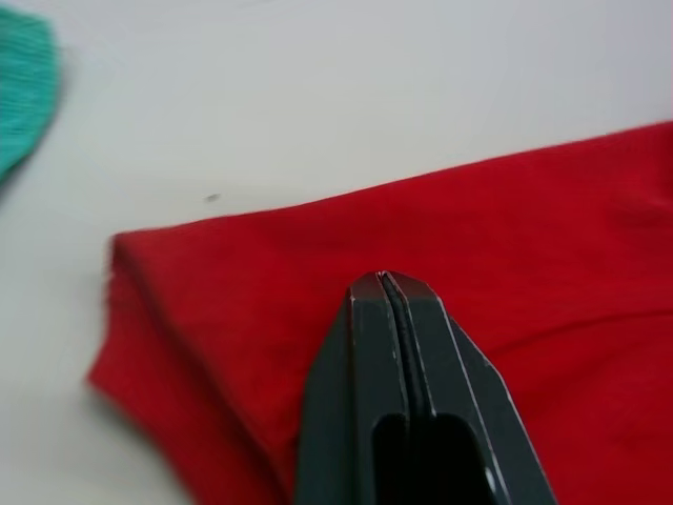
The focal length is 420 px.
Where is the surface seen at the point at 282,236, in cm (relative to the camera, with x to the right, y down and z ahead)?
(-1.4, -0.4, 10.6)

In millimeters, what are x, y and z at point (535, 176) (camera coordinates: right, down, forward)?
(61, -23, 125)

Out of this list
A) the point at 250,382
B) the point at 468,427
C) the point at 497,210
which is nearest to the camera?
the point at 468,427

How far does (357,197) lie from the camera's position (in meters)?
0.116

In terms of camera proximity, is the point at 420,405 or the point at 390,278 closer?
the point at 420,405

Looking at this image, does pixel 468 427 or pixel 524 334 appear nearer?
pixel 468 427

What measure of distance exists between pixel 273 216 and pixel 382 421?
0.219ft

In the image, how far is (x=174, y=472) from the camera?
0.243 feet

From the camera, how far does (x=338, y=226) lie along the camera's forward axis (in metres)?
0.110

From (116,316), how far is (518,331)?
0.091 meters

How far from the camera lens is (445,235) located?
0.364 feet

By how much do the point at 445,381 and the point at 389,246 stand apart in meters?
0.053

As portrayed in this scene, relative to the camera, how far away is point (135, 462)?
76mm

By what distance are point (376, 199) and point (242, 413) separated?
0.068 metres

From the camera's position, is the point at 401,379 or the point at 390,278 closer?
the point at 401,379

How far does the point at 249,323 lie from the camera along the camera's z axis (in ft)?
0.281

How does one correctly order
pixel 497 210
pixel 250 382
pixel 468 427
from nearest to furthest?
1. pixel 468 427
2. pixel 250 382
3. pixel 497 210

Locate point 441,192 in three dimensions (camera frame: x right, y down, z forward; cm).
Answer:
(3.0, -1.7, 11.9)

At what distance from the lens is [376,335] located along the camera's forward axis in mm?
66

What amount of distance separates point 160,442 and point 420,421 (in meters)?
0.050

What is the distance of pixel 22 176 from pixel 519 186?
0.163m

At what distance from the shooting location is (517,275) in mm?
105

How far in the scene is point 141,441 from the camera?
0.254 feet
